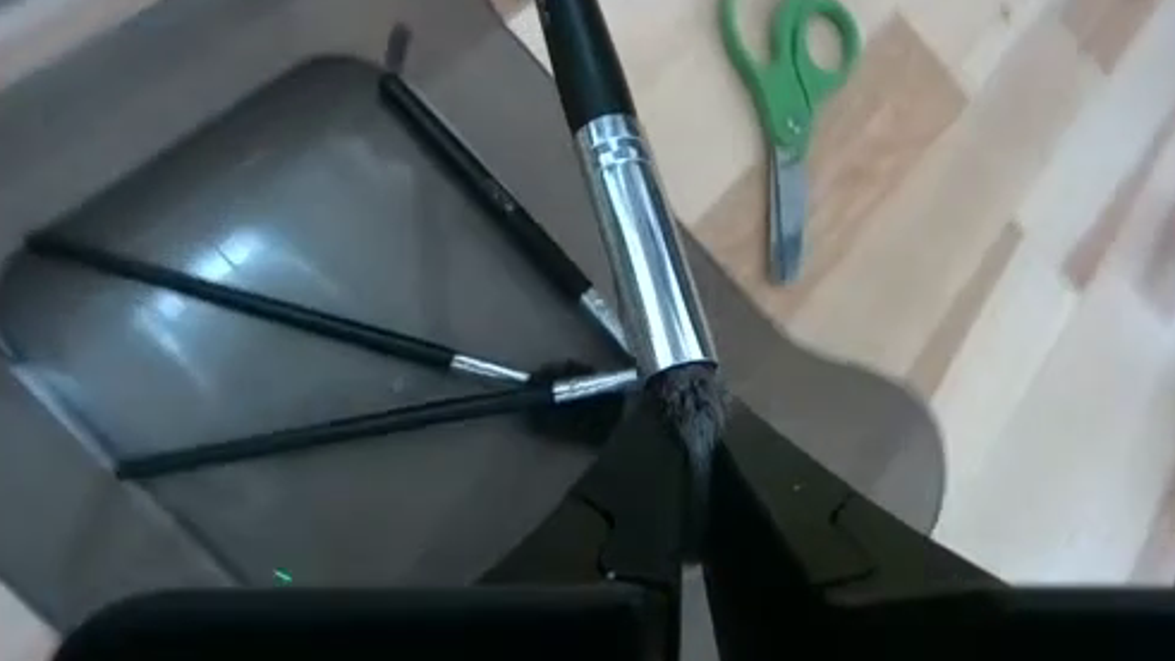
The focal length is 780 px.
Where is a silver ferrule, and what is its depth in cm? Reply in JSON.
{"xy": [661, 317], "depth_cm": 10.8}
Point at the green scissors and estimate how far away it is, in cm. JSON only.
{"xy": [790, 85], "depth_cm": 27.4}
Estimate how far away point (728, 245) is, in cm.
26.0
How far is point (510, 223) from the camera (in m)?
0.23
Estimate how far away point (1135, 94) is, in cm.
35.5
